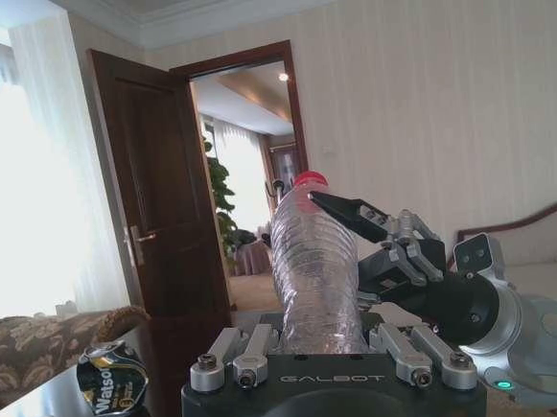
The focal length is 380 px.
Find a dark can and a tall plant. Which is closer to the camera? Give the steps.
Dark can: pixel (112, 378), depth ≈ 52.2 cm
Tall plant: pixel (219, 173), depth ≈ 327.3 cm
Comparison: 52.2 < 327.3
Closer: dark can
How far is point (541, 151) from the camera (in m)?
2.275
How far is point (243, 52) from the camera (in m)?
2.597
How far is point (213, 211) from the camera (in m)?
2.966
